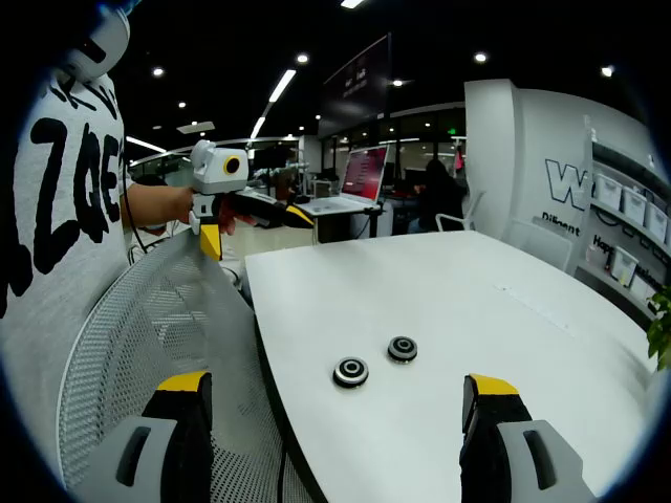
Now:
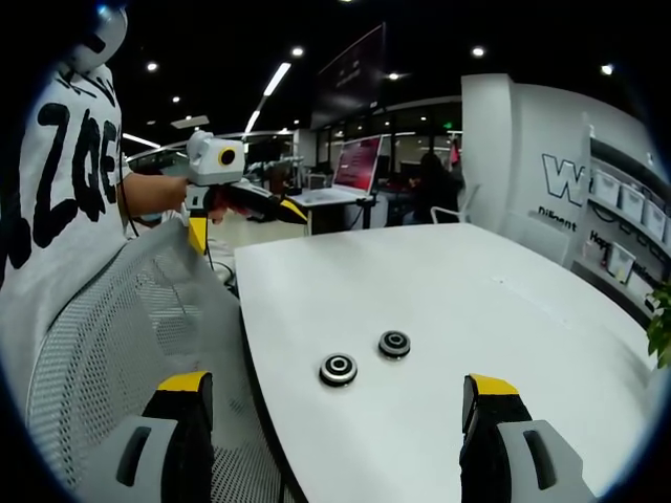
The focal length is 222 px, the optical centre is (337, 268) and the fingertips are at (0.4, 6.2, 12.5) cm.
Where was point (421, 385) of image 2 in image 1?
[428, 387]
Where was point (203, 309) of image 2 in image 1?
[213, 316]
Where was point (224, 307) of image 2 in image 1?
[236, 315]
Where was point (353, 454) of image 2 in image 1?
[365, 454]
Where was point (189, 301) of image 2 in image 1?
[197, 307]
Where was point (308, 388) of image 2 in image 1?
[323, 390]
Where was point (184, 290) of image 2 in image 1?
[192, 297]
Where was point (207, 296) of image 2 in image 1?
[217, 303]
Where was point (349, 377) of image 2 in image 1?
[361, 379]
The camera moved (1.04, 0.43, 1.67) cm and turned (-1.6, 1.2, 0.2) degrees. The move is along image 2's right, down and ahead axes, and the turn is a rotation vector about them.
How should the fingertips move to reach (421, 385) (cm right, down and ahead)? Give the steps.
Same point in image 1: (428, 387)
Lens distortion: too large to triangulate
Depth ≈ 22.8 cm
Right of the camera ≈ 10.2 cm
Down from the camera ≈ 14.1 cm
From the fingertips = (right, down, depth) - fingertips = (10.2, 14.1, 22.8) - (0.4, 6.2, 12.5) = (9.8, 7.9, 10.3) cm
Between the fingers? no
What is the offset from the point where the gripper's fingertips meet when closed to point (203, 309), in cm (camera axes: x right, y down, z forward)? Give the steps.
Same point in image 1: (213, 316)
Lens distortion: too large to triangulate
Depth ≈ 25.5 cm
Right of the camera ≈ -17.9 cm
Down from the camera ≈ 5.5 cm
From the fingertips = (right, down, depth) - fingertips = (-17.9, 5.5, 25.5) - (0.4, 6.2, 12.5) = (-18.3, -0.7, 13.0) cm
Between the fingers? no
